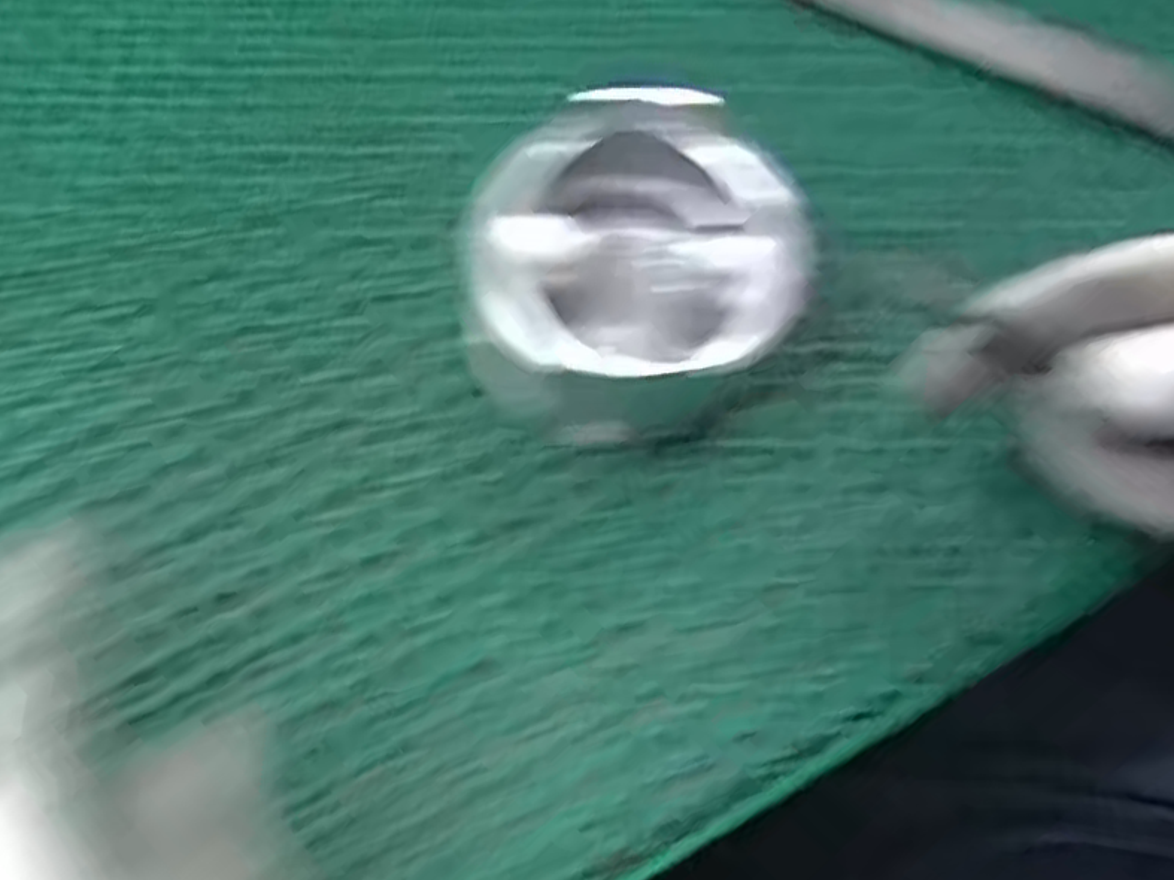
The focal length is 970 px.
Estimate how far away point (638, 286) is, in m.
0.240
